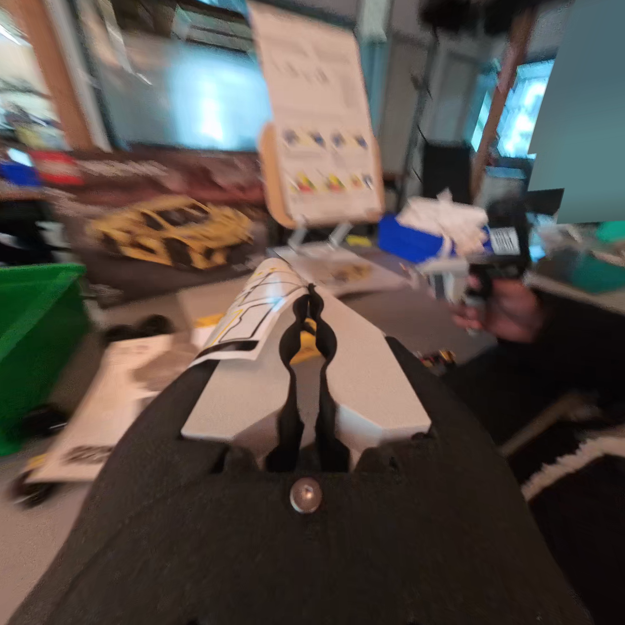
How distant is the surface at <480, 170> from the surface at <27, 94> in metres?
5.42
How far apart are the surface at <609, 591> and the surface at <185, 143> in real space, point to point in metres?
4.48
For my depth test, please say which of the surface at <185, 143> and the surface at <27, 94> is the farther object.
surface at <185, 143>
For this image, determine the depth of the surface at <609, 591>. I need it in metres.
0.18
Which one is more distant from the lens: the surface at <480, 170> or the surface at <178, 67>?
surface at <480, 170>
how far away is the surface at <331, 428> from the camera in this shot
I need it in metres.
0.08
